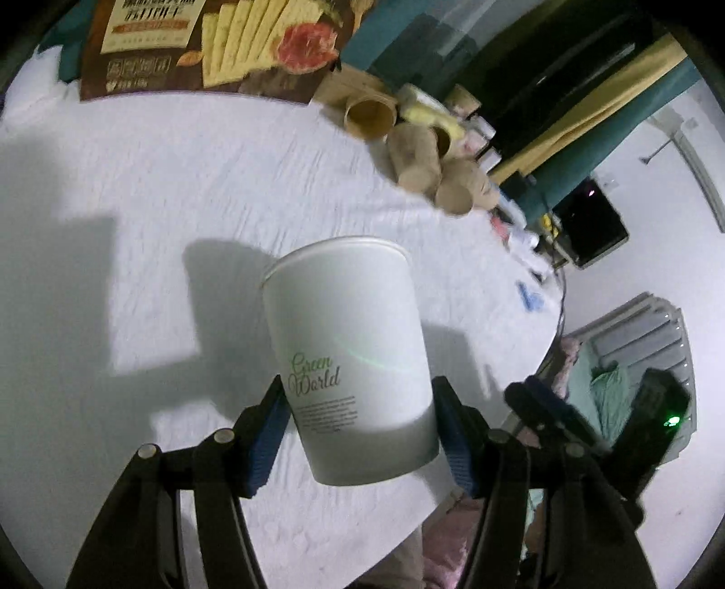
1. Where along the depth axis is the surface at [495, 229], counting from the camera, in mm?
463
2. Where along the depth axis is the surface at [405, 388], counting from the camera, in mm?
89
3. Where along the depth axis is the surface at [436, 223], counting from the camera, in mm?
343
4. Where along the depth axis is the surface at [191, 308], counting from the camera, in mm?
143
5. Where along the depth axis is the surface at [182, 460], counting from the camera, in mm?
64
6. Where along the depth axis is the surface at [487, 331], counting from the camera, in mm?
302
